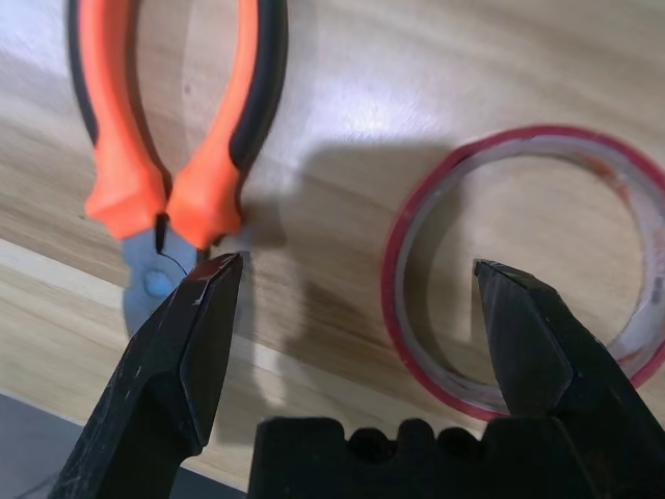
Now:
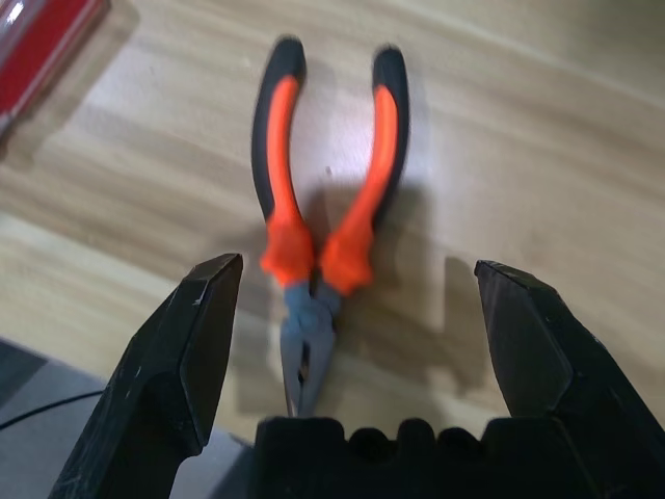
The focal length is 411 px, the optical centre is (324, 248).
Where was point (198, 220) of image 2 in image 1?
[30, 158]
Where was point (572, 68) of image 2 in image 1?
out of view
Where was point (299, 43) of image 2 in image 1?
out of view
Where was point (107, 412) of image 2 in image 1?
on the gripper
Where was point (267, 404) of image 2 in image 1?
hidden
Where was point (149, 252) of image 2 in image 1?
out of view
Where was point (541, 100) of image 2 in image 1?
out of view
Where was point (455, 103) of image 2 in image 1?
out of view
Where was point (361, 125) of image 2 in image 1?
[228, 27]
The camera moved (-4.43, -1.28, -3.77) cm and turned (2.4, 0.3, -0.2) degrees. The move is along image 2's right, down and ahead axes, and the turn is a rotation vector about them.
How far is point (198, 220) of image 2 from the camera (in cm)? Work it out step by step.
Match in image 1: (30, 158)
Lens distortion: small
With the camera's turn undone = (30, 158) rotated by (-2.4, -0.3, 0.2) degrees = (29, 175)
Parallax in x = 29 - 198 = -169 px
Pixels from centre = 29 - 324 = -295 px
Depth = (focal length * move right - pixels from centre * move ahead) / parallax = (411 * (-4.43) - (-295) * (-3.77)) / (-169) = (-1820.73 - 1112.15) / (-169) = -2932.88 / (-169) = 17.4 cm
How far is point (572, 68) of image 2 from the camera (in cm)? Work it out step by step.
Match in image 1: out of view, so can't triangulate
Depth by eye: about 15.6 cm
